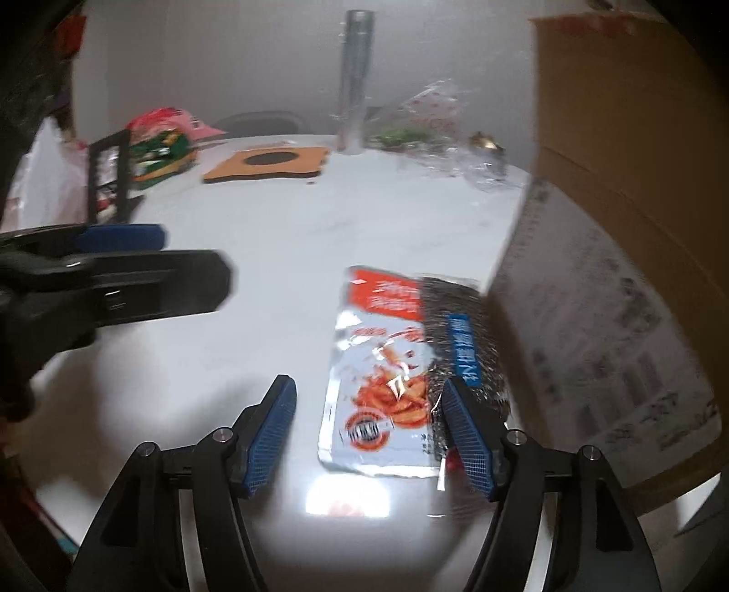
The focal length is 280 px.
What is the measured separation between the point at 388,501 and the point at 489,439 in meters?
0.052

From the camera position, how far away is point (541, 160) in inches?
3.78

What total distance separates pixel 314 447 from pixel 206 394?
0.062 metres

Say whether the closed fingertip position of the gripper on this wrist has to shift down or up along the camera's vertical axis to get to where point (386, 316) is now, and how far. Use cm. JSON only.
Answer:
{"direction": "up", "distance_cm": 3.3}

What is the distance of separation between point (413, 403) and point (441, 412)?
0.045 feet

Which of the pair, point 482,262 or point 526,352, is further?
point 482,262

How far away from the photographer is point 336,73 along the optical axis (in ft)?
2.603

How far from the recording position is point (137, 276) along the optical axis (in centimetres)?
5.5

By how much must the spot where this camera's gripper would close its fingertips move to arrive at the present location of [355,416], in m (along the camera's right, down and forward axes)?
(-0.004, 0.011, -0.011)

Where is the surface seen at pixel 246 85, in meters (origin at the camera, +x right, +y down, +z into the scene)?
(-0.483, -0.933, 0.804)

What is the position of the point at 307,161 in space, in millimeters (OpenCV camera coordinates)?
(-86, -230, 386)

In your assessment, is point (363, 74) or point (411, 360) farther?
point (363, 74)

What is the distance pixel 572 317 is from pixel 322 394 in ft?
0.377

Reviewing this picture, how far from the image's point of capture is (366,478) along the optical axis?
101 millimetres

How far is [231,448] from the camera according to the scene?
2.62 inches

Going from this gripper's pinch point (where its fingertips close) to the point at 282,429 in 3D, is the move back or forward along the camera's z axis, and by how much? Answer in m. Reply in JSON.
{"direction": "back", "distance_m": 0.034}

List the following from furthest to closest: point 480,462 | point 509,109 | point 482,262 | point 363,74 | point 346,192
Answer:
point 509,109 → point 363,74 → point 346,192 → point 482,262 → point 480,462

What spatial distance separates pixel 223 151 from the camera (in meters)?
0.501

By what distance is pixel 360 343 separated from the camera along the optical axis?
147mm

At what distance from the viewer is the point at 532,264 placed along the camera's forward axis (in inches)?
4.42

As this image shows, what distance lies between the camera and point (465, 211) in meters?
0.311

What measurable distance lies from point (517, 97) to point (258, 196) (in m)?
1.167

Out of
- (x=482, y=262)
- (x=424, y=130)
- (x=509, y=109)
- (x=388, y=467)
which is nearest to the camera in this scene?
(x=388, y=467)

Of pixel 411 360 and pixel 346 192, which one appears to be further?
pixel 346 192

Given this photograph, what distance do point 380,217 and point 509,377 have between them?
0.654ft

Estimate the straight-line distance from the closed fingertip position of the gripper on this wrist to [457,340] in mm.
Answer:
53

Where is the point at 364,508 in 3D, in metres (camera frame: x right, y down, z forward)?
(0.001, 0.080, 0.092)
